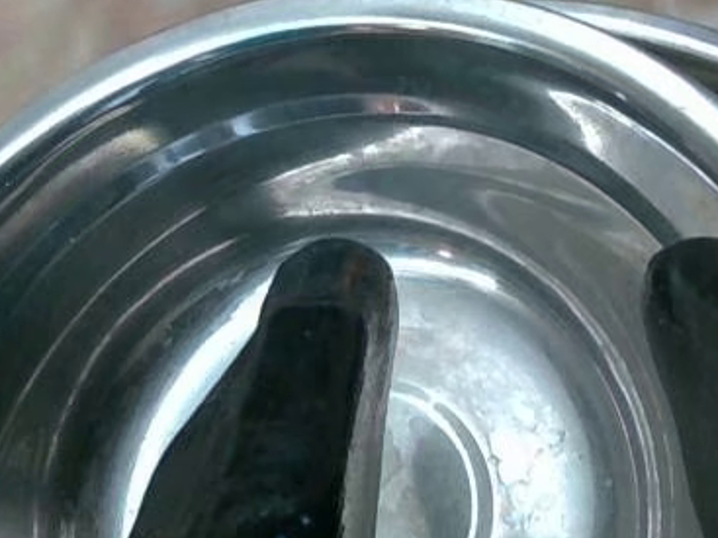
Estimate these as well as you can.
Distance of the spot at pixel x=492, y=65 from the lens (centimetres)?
11.6 centimetres
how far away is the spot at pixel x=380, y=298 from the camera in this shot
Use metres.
0.085 metres
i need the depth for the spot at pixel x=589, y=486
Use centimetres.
12.6 centimetres
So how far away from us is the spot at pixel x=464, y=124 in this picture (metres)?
0.127 metres
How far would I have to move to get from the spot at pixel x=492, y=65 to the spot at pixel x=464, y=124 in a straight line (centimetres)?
1.3 centimetres
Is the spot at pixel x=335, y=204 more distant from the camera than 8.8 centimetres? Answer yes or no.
yes
